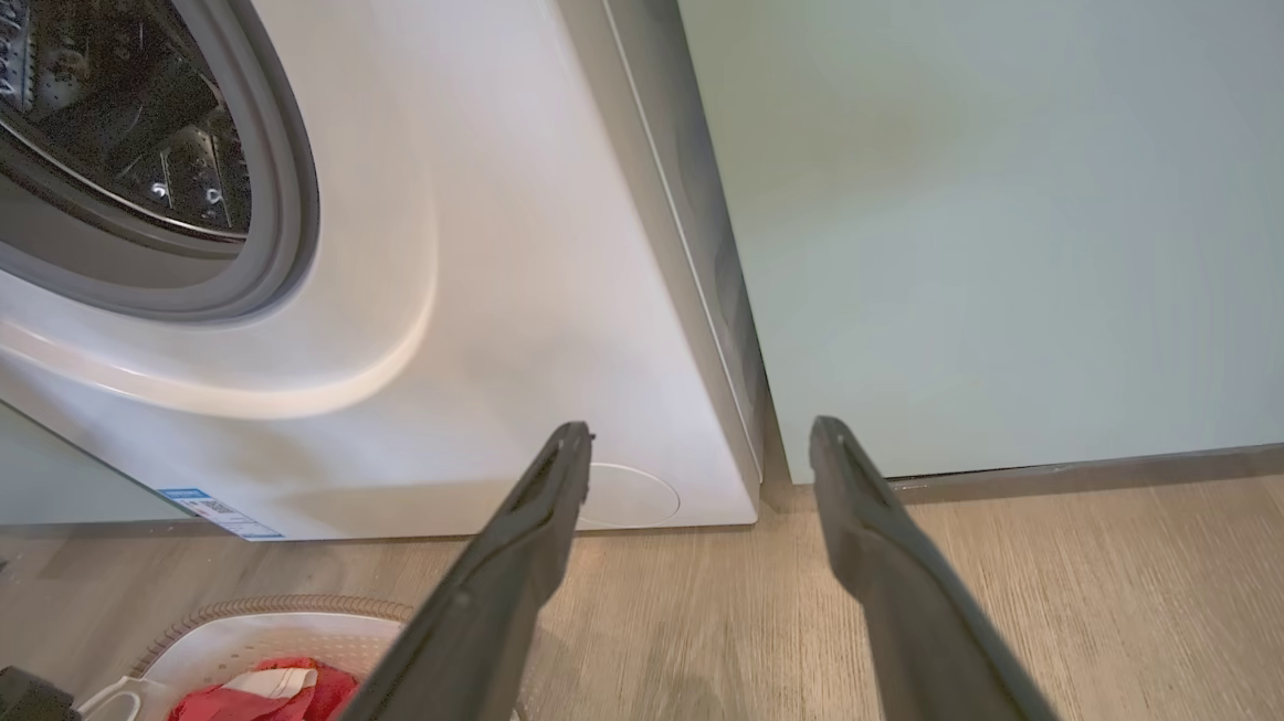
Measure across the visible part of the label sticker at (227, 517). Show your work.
Real size ≈ 10.4 cm
Endpoints: (174, 489), (265, 538)
Size in pixels = √((265 − 174)² + (538 − 489)²) = 103 px
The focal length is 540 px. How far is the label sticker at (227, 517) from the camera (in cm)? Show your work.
Distance from the camera = focal length × real size / size in pixels = 540 × 10.4 / 103 = 54.5 cm
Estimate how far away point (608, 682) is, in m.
0.428
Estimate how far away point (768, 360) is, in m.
0.310
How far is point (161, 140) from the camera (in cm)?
44.7
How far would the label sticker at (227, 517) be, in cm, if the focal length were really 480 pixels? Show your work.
Distance from the camera = focal length × real size / size in pixels = 480 × 10.4 / 103 = 48.5 cm
